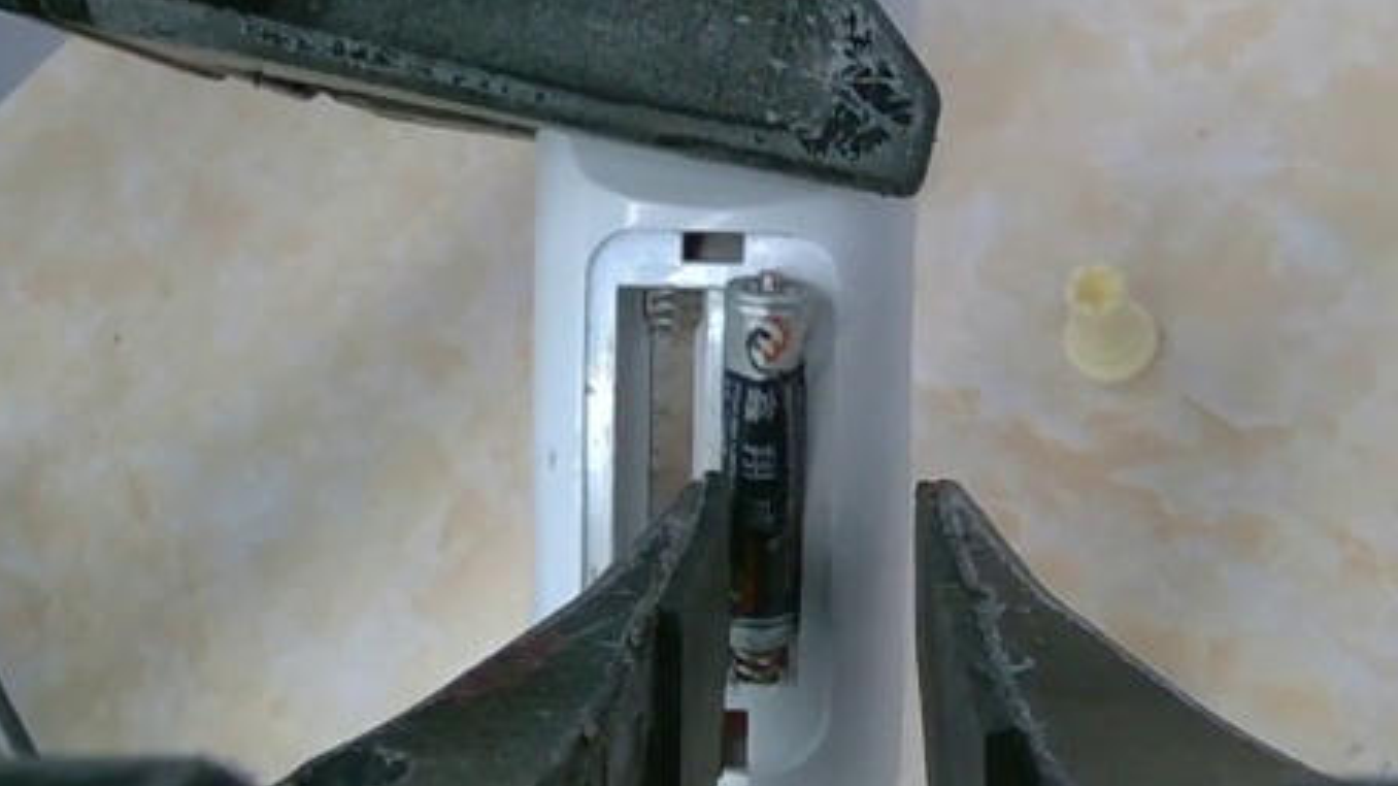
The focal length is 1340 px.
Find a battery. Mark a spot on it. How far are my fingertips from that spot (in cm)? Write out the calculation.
Where the fingertips would meet: pixel (821, 509), depth: about 14.9 cm
Battery: pixel (771, 307), depth: about 14.9 cm
Forward = object depth - fingertip depth = 14.9 - 14.9 = 0.0 cm
Right of the fingertips: about -0.6 cm
Down from the fingertips: about -2.2 cm
Distance = sqrt(forward^2 + right^2 + down^2) = sqrt(0.0^2 + (-0.6)^2 + (-2.2)^2) = 2.3 cm
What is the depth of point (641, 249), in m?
0.15
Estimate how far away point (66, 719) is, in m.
0.41
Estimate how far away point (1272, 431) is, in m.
0.34
